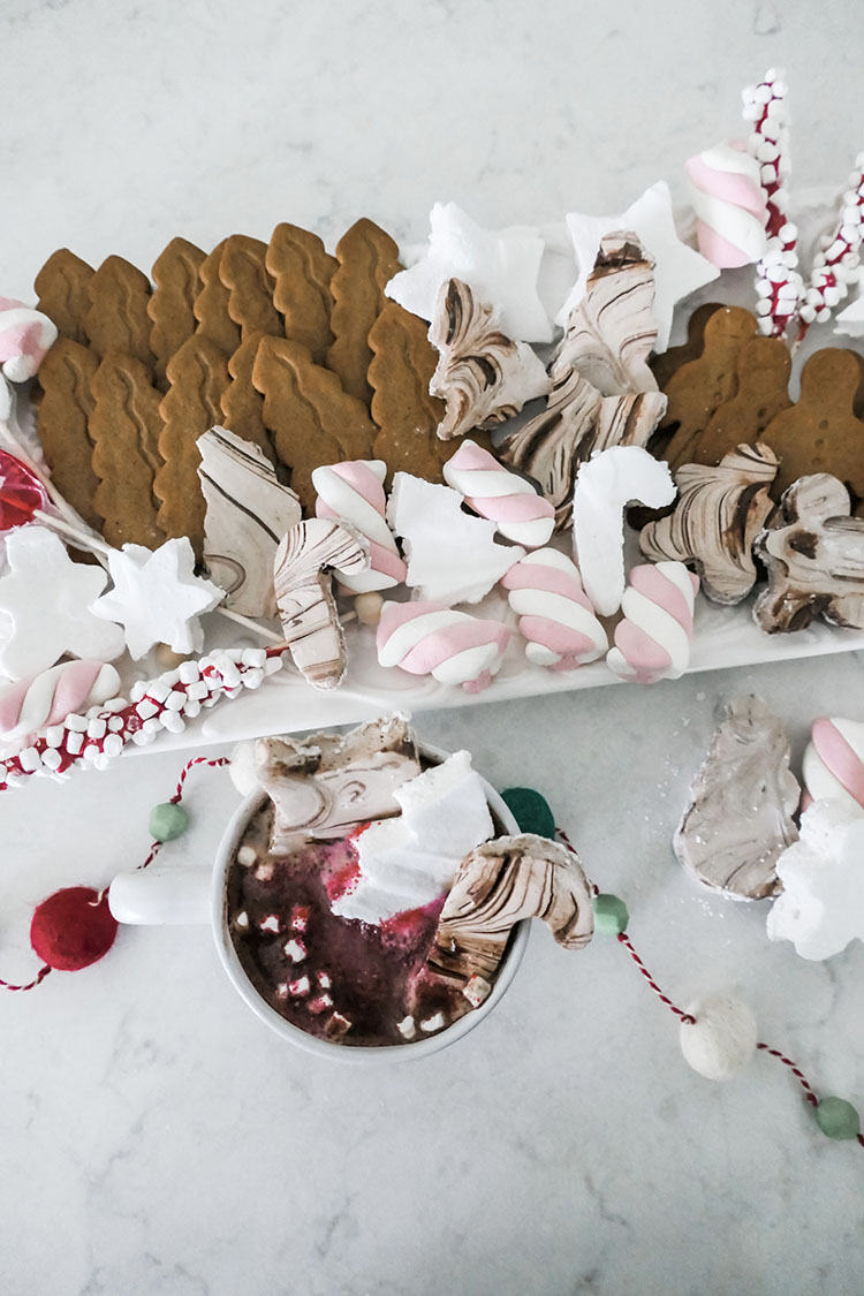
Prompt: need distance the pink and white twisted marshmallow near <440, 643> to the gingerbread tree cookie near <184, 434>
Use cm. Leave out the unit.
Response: 11.1

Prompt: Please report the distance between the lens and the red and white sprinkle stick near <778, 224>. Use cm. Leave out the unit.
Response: 46.9

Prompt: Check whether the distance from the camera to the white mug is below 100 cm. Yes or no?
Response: yes

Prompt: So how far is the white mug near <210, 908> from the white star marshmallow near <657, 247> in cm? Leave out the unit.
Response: 25.5

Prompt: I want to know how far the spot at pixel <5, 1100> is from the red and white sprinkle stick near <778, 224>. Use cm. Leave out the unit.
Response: 39.1

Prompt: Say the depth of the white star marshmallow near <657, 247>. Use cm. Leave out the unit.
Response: 46.0

